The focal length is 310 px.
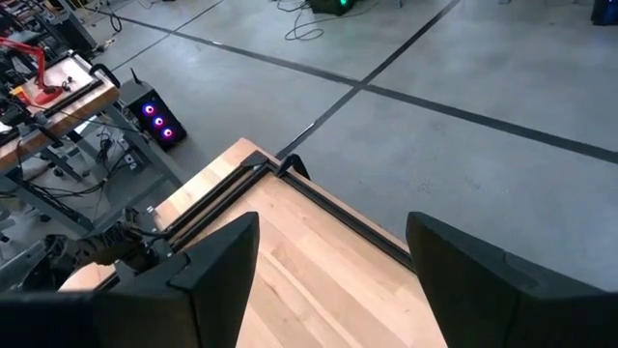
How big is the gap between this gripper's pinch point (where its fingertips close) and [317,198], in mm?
604

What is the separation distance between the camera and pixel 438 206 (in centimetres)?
155.5

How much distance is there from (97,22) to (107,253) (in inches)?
296.60

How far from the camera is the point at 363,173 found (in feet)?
6.04

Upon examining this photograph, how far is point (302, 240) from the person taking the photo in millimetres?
656

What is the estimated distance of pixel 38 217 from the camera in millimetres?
2476

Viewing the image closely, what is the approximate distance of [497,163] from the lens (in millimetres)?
1614

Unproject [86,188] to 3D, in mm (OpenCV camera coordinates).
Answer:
(-1672, 122, 2351)

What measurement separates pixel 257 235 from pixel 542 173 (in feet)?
5.94

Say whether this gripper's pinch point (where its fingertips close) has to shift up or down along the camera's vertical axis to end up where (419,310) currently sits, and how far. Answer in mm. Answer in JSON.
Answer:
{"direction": "down", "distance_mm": 205}

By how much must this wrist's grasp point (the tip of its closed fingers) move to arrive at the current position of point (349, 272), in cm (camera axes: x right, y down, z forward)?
(6.7, 16.7, 47.2)

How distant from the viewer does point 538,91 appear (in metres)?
1.85

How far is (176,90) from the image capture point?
337.1 cm

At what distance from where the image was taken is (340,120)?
2233 millimetres

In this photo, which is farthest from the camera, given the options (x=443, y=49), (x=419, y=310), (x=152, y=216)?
(x=443, y=49)

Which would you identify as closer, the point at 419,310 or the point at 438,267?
the point at 438,267

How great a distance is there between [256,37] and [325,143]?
86.55 inches

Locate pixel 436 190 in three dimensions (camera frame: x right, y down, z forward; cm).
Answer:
(66.9, 9.8, 161.3)

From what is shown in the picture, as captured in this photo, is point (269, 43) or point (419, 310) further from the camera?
point (269, 43)

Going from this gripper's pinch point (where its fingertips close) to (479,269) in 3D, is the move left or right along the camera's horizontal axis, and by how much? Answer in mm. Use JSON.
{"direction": "right", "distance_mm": 27}

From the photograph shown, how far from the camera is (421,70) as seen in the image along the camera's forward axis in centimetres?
233.3

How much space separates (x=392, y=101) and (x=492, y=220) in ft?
3.57

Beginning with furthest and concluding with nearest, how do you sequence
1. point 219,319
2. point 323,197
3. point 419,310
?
point 323,197 > point 419,310 > point 219,319

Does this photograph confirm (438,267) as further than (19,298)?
Yes

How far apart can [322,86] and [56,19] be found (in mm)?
4876

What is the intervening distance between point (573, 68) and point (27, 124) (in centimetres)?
301.5

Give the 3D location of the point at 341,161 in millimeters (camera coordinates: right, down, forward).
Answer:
(212, -63, 1961)
